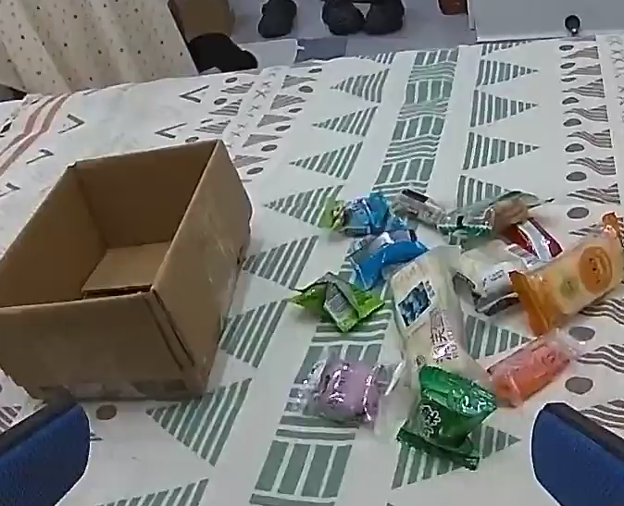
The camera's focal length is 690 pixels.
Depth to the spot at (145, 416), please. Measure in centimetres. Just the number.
46.7
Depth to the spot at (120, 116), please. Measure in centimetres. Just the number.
92.2
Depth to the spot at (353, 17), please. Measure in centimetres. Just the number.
210.0
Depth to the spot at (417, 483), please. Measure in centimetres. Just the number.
38.0
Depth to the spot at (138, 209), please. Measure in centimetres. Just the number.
60.4
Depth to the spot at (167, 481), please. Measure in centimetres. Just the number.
41.7
